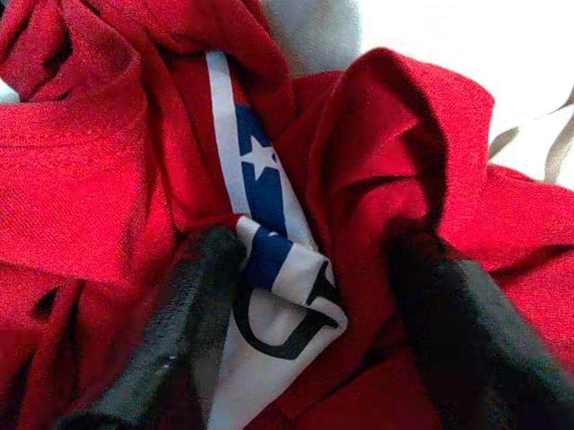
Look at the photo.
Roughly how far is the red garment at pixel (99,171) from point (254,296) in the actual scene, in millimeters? 49 millimeters.
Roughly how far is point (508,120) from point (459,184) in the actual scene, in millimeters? 40 millimeters.
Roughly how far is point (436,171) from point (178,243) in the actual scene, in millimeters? 69 millimeters.
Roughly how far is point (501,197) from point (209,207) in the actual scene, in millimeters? 78 millimeters.
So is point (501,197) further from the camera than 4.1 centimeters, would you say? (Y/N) Y.
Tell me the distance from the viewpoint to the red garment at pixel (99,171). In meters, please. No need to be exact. 0.08 meters.
